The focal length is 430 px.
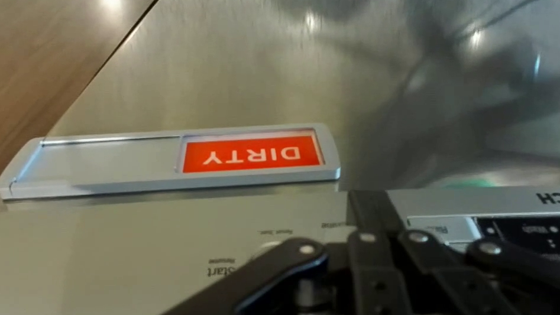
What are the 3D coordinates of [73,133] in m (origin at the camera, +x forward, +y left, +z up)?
(0.281, 0.132, 0.015)

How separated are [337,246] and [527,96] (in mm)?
291

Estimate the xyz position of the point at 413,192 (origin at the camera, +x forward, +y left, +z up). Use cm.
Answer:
(20.3, -6.3, -1.7)

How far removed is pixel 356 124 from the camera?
29.7 cm

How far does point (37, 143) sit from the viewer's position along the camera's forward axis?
0.247 metres

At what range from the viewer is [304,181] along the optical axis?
229 mm

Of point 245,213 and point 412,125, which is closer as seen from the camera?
point 245,213

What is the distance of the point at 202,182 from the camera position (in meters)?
0.222

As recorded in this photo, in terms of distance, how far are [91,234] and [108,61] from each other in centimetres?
24.6

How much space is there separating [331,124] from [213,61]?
151 mm

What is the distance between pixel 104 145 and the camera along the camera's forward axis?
251mm

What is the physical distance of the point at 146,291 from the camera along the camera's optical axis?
0.539ft

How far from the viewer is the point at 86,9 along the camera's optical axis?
0.544 m

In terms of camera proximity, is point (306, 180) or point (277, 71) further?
point (277, 71)

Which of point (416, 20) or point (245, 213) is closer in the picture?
point (245, 213)

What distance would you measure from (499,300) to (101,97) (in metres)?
0.307

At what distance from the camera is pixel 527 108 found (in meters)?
0.328

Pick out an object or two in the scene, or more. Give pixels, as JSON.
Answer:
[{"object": "word Start", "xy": [220, 271]}, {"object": "pale button", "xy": [265, 249]}]
